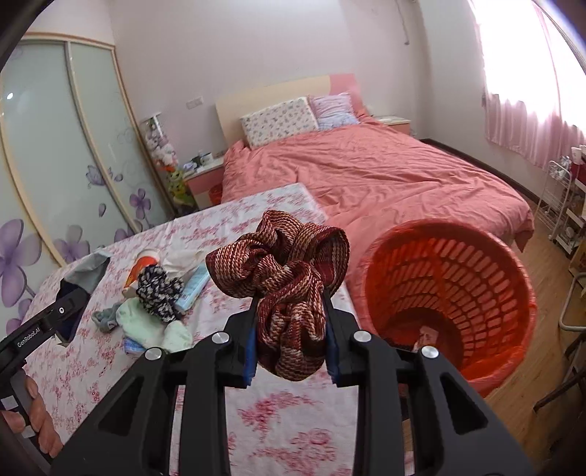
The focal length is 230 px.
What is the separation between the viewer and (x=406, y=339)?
415mm

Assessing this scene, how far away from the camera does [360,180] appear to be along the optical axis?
1.042m

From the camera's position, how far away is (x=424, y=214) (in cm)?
70.2

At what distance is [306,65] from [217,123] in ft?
3.631

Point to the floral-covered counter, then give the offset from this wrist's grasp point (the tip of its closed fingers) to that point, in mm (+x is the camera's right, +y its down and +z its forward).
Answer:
(293,414), offset (0, 122, 30)

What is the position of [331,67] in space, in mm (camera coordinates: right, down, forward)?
(414, -1810, 1847)

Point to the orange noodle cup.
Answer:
(141,264)

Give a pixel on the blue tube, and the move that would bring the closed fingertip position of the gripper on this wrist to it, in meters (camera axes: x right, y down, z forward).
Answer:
(194, 285), offset (-0.143, 0.030, 0.172)

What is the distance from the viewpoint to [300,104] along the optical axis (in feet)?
6.148

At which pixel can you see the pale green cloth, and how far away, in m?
(153,326), 0.237 m

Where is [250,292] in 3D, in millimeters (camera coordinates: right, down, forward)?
(-21, 27, 112)

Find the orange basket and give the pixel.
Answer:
(487, 278)

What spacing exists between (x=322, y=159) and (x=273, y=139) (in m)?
0.754

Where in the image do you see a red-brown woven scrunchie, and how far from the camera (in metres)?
(285, 271), 0.110 metres

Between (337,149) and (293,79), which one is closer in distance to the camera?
(337,149)

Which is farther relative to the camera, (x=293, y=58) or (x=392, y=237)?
(x=293, y=58)

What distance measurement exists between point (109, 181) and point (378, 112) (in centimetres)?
281.0

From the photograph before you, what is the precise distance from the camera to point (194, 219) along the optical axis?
50.1 cm

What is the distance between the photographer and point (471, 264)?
1.000 ft

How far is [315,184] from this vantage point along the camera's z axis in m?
1.080

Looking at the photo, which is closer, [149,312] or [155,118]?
[149,312]

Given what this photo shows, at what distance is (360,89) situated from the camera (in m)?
2.034

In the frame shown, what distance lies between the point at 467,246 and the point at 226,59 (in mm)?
2399
